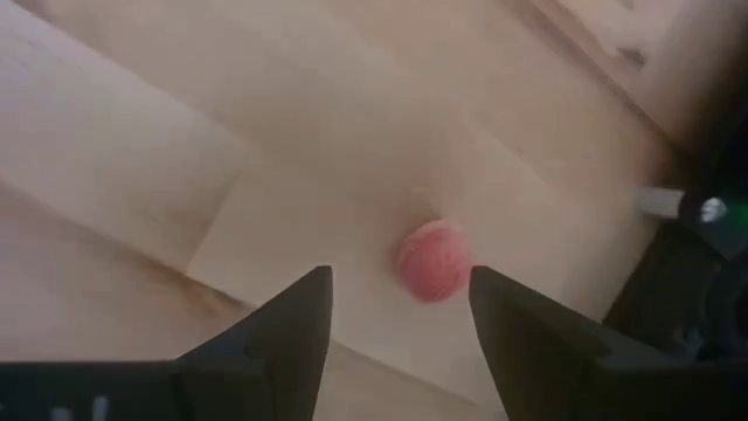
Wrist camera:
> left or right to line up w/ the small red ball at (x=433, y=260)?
Right
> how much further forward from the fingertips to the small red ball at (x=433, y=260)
2.8 cm
